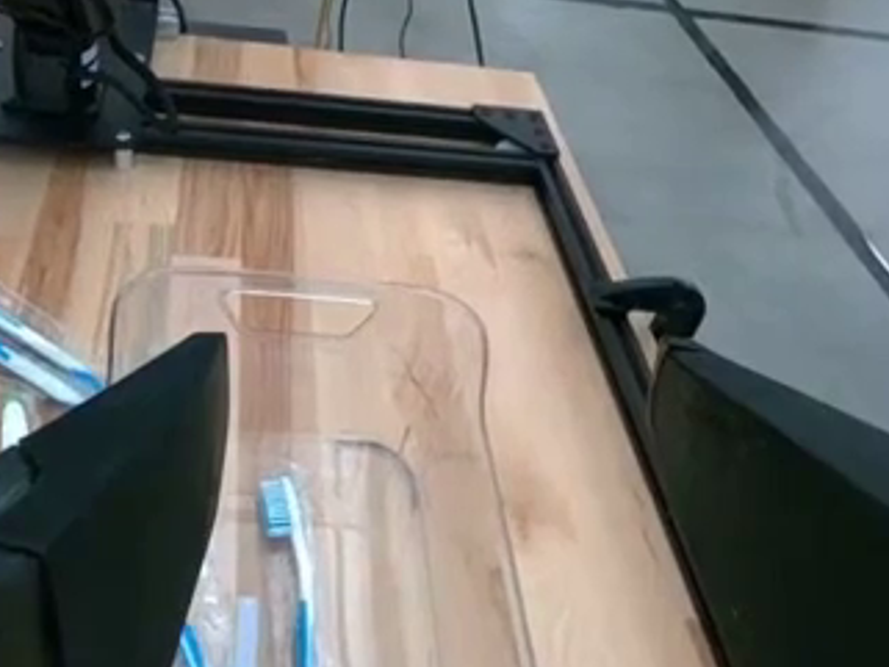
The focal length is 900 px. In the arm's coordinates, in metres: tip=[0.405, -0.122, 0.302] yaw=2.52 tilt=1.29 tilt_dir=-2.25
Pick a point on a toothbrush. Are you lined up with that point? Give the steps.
Toothbrush: at (281, 496)
Where the gripper would land if lowered vertically: below the picture
Offset right in the picture ≈ 0.006 m
Offset up in the picture ≈ 0.198 m
Picture right, in the arm's axes = (cos(yaw), sin(yaw)) = (cos(2.52), sin(2.52)) = (-0.813, 0.582)
Picture up, in the arm's axes = (-sin(yaw), cos(yaw)) = (-0.582, -0.813)
Move = offset right × picture right + offset up × picture up = 0.006 × (-0.813, 0.582) + 0.198 × (-0.582, -0.813) = (-0.120, -0.157) m
New position = tip + move = (0.405, -0.122) + (-0.120, -0.157) = (0.285, -0.279) m
Length of the move = √((-0.120)² + (-0.157)²) = 0.198 m
Lined up (within 0.02 m)? 0.198 ≥ 0.02, so no
